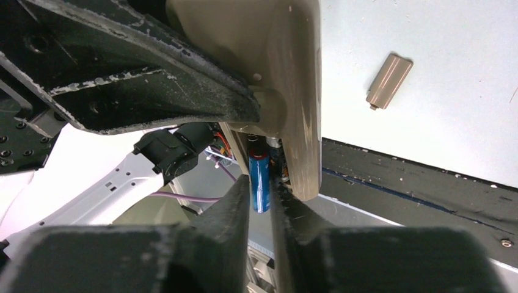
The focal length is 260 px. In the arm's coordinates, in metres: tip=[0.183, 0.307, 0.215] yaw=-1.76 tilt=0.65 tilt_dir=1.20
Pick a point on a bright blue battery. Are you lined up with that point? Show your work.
Bright blue battery: pixel (258, 159)
Where the gripper would land if lowered vertically: (379, 53)
Error right in the picture ≈ 0.003 m
Error up in the picture ≈ 0.023 m, ignoring height (the point only appears below the landing spot because of the viewpoint)
Picture right, in the arm's axes = (cos(yaw), sin(yaw)) = (cos(-1.76), sin(-1.76)) = (-0.188, -0.982)
Picture up, in the arm's axes = (-sin(yaw), cos(yaw)) = (0.982, -0.188)
Move = error right · picture right + error up · picture up = 0.003 · (-0.188, -0.982) + 0.023 · (0.982, -0.188) = (0.022, -0.007) m
Target = tip + move = (0.183, 0.307) + (0.022, -0.007) = (0.205, 0.300) m
Distance to move = √(0.022² + (-0.007)²) = 0.023 m
Lined up (within 0.02 m)? 0.023 ≥ 0.02, so no
